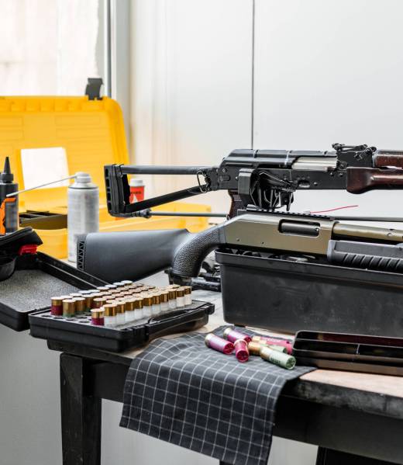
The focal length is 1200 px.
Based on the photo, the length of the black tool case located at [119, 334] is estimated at 0.28 m.
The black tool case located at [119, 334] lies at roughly 1.88 m from the camera.
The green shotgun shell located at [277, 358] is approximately 0.02 m in width.
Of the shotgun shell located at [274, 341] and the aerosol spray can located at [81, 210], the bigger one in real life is the aerosol spray can.
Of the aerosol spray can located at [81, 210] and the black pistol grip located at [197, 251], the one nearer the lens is the black pistol grip.
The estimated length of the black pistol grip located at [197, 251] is 0.13 m.
